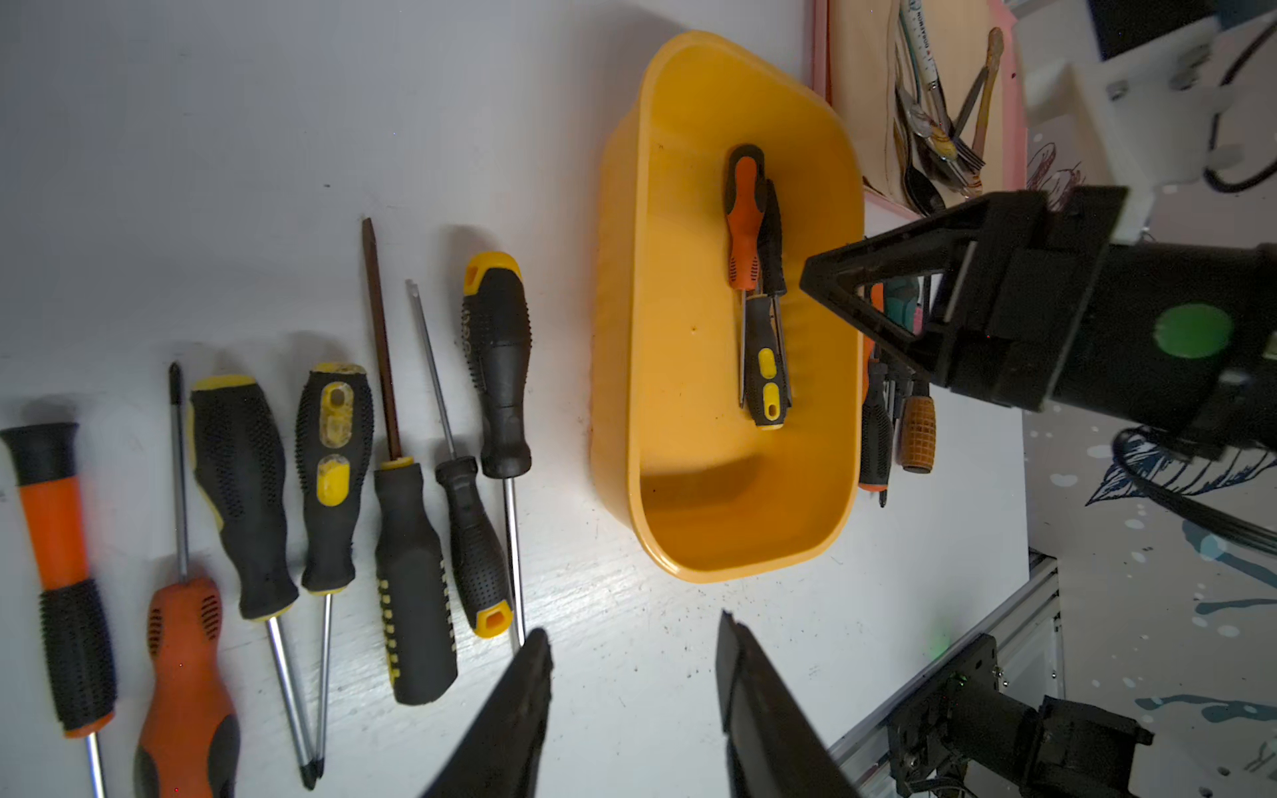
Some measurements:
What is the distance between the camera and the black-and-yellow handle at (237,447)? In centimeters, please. The depth is 15 centimeters.
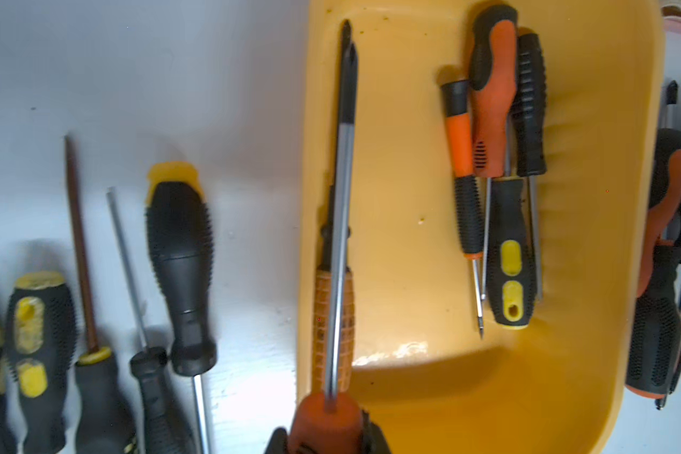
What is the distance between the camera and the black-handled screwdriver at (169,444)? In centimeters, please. The depth is 18 centimeters.
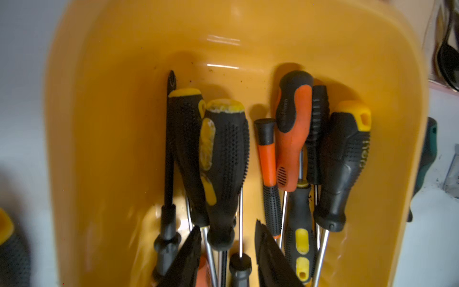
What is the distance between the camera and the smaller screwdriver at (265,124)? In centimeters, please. The depth is 11 centimeters.
